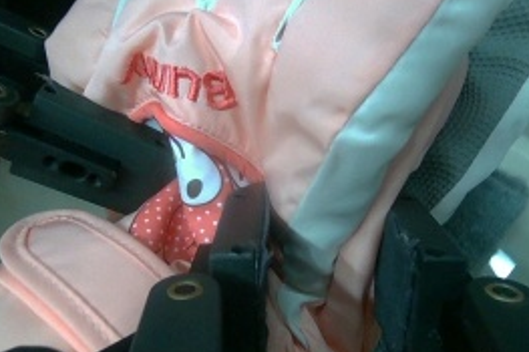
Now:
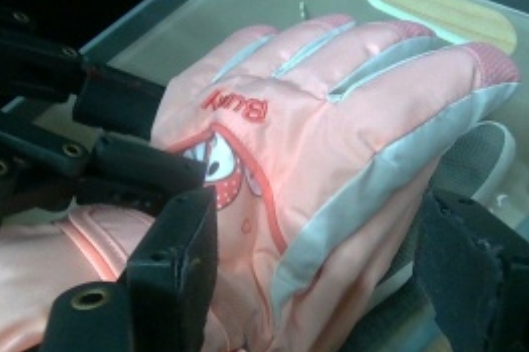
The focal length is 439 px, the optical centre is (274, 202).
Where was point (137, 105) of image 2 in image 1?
moved
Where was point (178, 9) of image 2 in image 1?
out of view
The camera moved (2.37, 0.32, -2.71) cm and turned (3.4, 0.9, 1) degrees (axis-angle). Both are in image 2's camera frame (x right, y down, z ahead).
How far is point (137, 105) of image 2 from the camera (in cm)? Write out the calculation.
In image 1: it moved, so can't triangulate
Depth by eye ≈ 17.1 cm
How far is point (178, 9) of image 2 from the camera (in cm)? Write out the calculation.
In image 1: out of view, so can't triangulate
Depth by eye ≈ 21.8 cm
